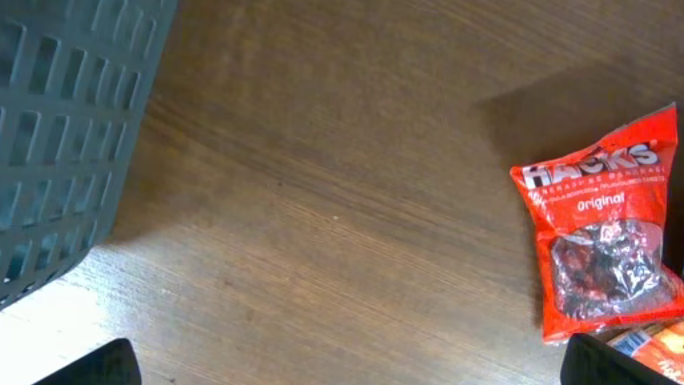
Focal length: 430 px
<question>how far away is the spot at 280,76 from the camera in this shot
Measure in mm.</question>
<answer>347 mm.</answer>
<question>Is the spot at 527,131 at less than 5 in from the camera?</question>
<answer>No.</answer>
